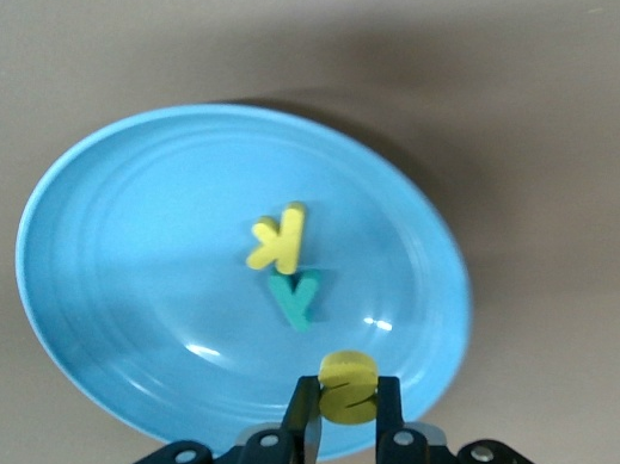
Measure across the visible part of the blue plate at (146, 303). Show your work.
Real size ~ 18.8 cm
Opposite edges: (26, 310), (450, 235)
Size in the image = sqrt((450 - 26)**2 + (310 - 235)**2) = 431 px
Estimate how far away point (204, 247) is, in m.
0.21
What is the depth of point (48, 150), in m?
0.20
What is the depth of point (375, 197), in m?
0.19
